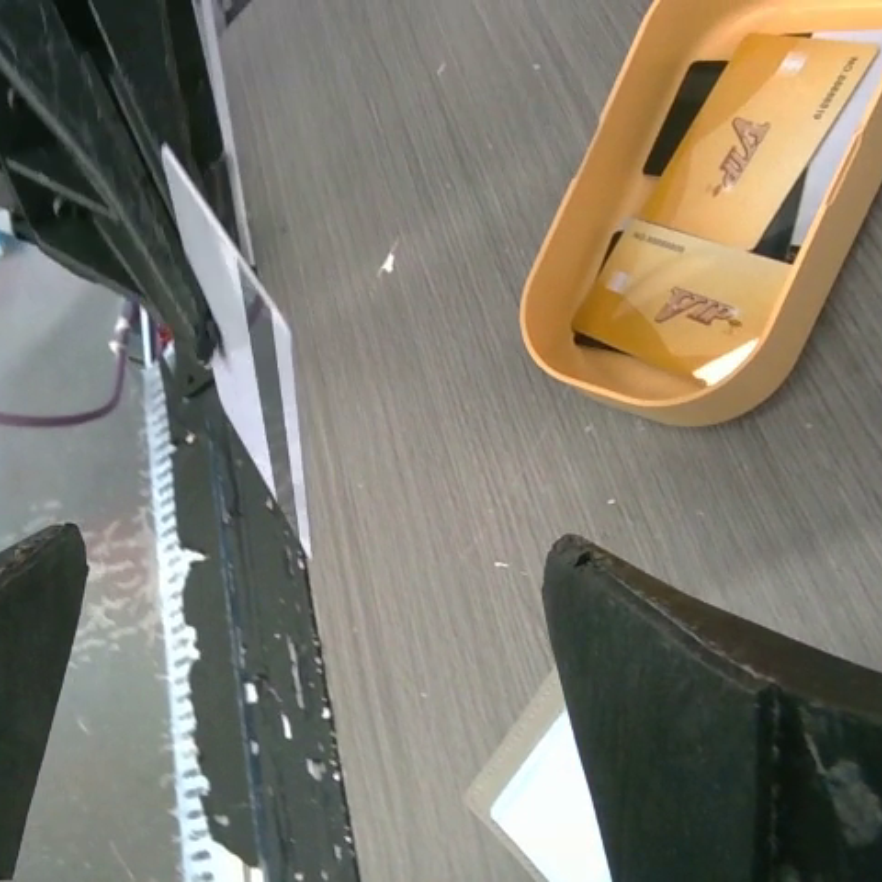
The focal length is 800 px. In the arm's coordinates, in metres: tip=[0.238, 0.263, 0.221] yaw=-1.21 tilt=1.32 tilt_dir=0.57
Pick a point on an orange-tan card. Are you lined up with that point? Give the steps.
Orange-tan card: at (776, 100)
Going straight down, the gripper lands at: (679, 652)
Offset right in the image ≈ 0.078 m
Offset up in the image ≈ 0.207 m
Image right, in the arm's axes = (cos(yaw), sin(yaw)) = (cos(-1.21), sin(-1.21)) = (0.353, -0.936)
Image up, in the arm's axes = (-sin(yaw), cos(yaw)) = (0.936, 0.353)
Move = offset right × image right + offset up × image up = 0.078 × (0.353, -0.936) + 0.207 × (0.936, 0.353) = (0.221, 0.000) m
Goal = tip + move = (0.238, 0.263) + (0.221, 0.000) = (0.459, 0.263) m
Length of the move = √(0.221² + 0.000²) = 0.221 m
Lined up (within 0.02 m)? 0.221 ≥ 0.02, so no
